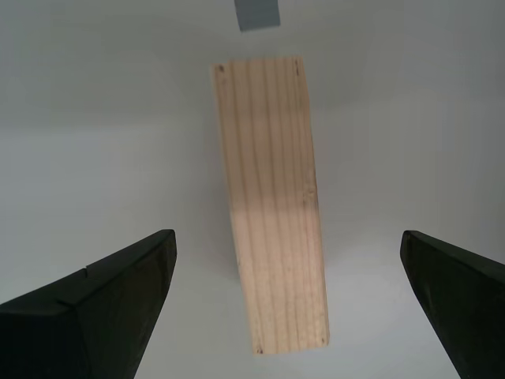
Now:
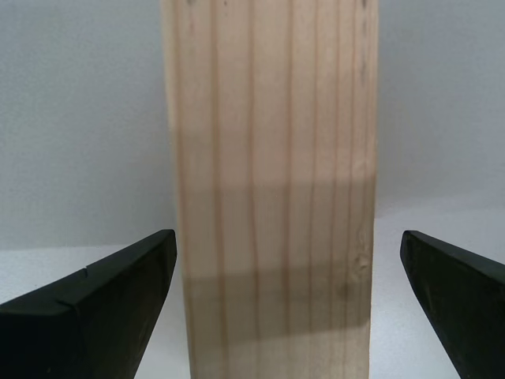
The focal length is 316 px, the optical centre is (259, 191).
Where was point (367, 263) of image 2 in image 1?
[313, 189]
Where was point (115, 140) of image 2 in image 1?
[181, 145]
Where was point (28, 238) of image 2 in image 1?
[135, 206]
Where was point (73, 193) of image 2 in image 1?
[159, 178]
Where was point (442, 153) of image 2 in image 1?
[384, 136]
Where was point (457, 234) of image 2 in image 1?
[402, 188]
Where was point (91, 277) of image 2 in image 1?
on the gripper
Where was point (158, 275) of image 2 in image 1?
on the gripper
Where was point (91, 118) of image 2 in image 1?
[167, 133]
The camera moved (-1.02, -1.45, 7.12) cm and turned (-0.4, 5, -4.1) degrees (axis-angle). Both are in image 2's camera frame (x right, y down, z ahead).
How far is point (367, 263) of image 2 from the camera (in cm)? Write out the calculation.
Match in image 1: (313, 189)
Lens distortion: small
Corrected for the turn = (313, 189) rotated by (0.4, -5, 4.1) degrees = (285, 190)
Shift in x = 285 − 367 = -82 px
Pixels from centre = 285 − 259 = 26 px
Depth = (focal length × move right − pixels from centre × move ahead) ÷ shift = (316 × (-1.02) − 26 × 7.12) ÷ (-82) = (-322.32 − 185.12) ÷ (-82) = -507.44 ÷ (-82) = 6.2 cm
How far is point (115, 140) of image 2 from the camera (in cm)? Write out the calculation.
Match in image 1: (181, 145)
Lens distortion: small
Corrected for the turn = (181, 145) rotated by (0.4, -5, 4.1) degrees = (155, 135)
Shift in x = 155 − 115 = 40 px
Pixels from centre = 155 − 259 = -104 px
Depth = (focal length × move right − pixels from centre × move ahead) ÷ shift = (316 × (-1.02) − (-104) × 7.12) ÷ 40 = (-322.32 − (-740.48)) ÷ 40 = 418.16 ÷ 40 = 10.5 cm
